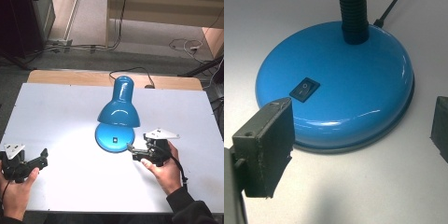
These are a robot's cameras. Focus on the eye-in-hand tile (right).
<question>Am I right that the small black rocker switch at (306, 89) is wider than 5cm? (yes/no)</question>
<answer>No.</answer>
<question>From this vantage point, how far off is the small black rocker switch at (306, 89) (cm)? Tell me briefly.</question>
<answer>Along the camera's viewing axis, the small black rocker switch at (306, 89) is 16.0cm out.</answer>
